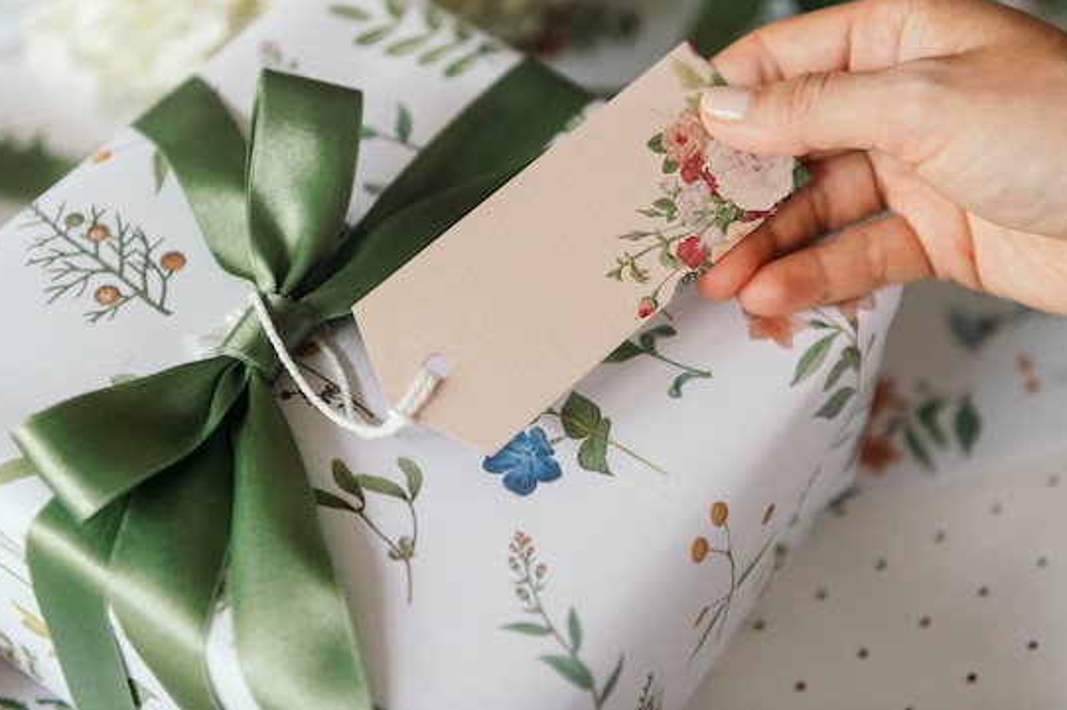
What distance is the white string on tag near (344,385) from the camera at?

Approximately 0.514 metres.

